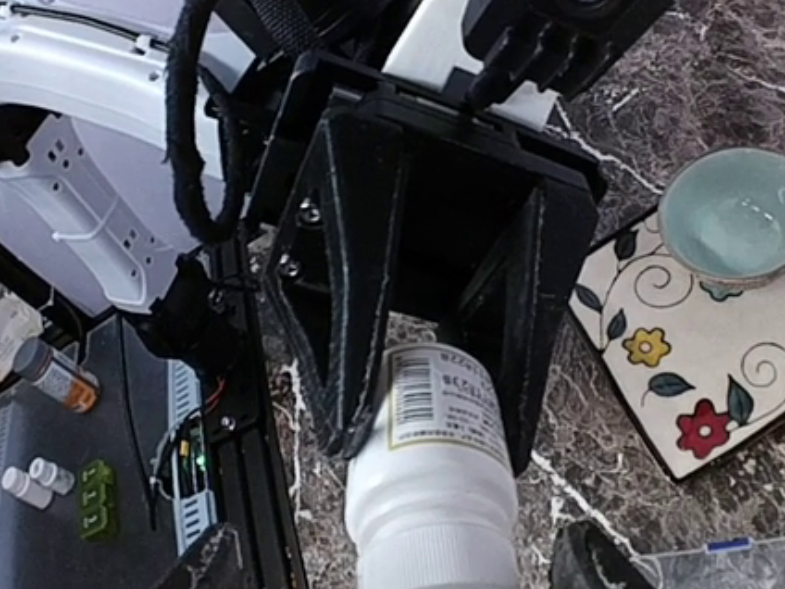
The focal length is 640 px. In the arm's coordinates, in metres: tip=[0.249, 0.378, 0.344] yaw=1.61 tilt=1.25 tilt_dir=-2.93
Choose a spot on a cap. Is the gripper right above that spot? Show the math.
Cap: pixel (437, 584)
Where the gripper would land: (400, 555)
Offset right in the image ≈ 0.007 m
Offset up in the image ≈ -0.005 m
Image right, in the arm's axes = (cos(yaw), sin(yaw)) = (cos(1.61), sin(1.61)) = (-0.039, 0.999)
Image up, in the arm's axes = (-sin(yaw), cos(yaw)) = (-0.999, -0.039)
Move = offset right × image right + offset up × image up = 0.007 × (-0.039, 0.999) + (-0.005) × (-0.999, -0.039) = (0.005, 0.007) m
Target = tip + move = (0.249, 0.378) + (0.005, 0.007) = (0.254, 0.385) m
Length of the move = √(0.005² + 0.007²) = 0.009 m
Lined up (within 0.02 m)? 0.009 < 0.02, so yes
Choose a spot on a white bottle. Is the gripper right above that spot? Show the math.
White bottle: pixel (428, 489)
Where the gripper would land: (400, 555)
Offset right in the image ≈ 0.004 m
Offset up in the image ≈ 0.012 m
Image right, in the arm's axes = (cos(yaw), sin(yaw)) = (cos(1.61), sin(1.61)) = (-0.039, 0.999)
Image up, in the arm's axes = (-sin(yaw), cos(yaw)) = (-0.999, -0.039)
Move = offset right × image right + offset up × image up = 0.004 × (-0.039, 0.999) + 0.012 × (-0.999, -0.039) = (-0.012, 0.004) m
Target = tip + move = (0.249, 0.378) + (-0.012, 0.004) = (0.237, 0.382) m
Length of the move = √((-0.012)² + 0.004²) = 0.013 m
Lined up (within 0.02 m)? 0.013 < 0.02, so yes
